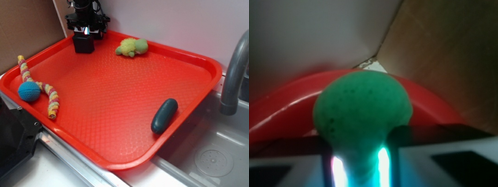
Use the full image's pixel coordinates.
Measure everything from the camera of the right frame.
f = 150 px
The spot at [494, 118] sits 5.7 cm from the camera.
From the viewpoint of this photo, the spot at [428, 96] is 6.9 cm away.
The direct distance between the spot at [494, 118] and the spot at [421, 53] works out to 3.7 cm.
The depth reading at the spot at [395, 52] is 7.9 cm.
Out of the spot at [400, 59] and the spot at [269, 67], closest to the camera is the spot at [269, 67].
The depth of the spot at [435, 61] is 6.4 cm.
